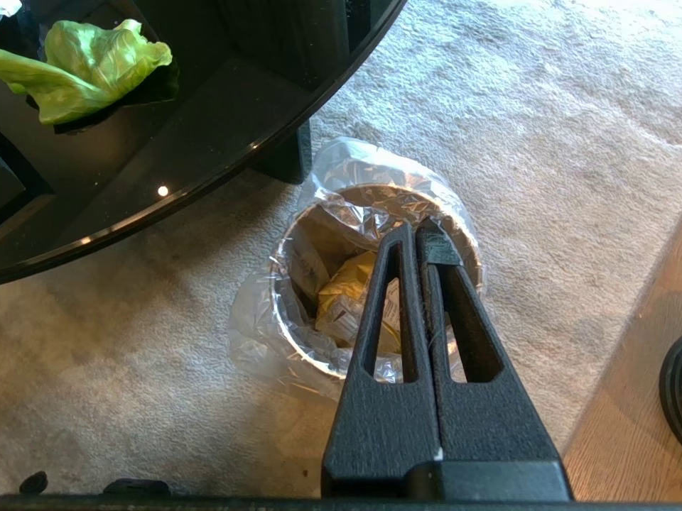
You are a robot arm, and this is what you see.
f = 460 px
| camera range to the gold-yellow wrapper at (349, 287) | 22.7 inches |
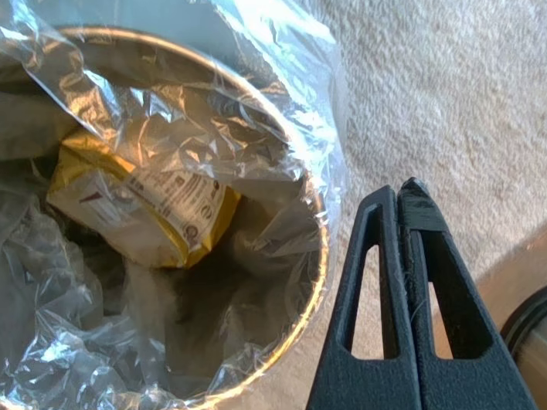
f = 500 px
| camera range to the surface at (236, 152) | 9.4 inches |
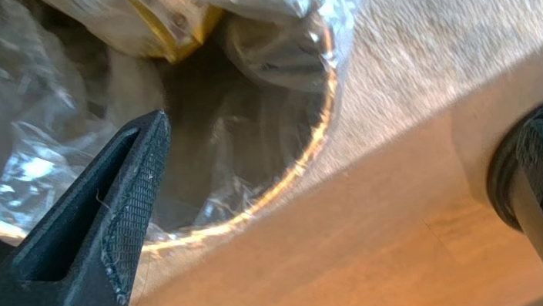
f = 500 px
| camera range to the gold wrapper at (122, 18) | 13.0 inches |
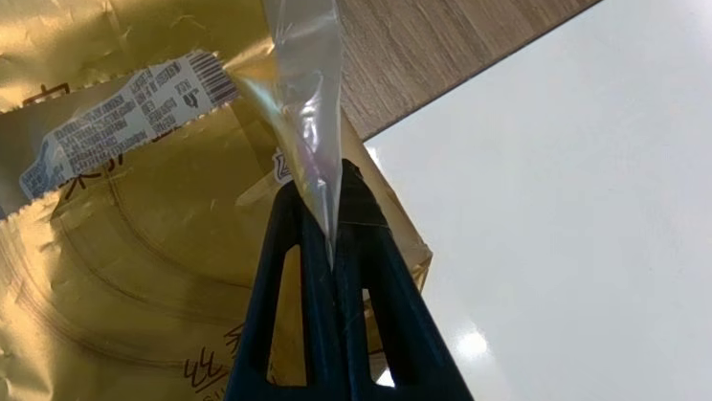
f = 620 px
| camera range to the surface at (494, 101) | 10.6 inches |
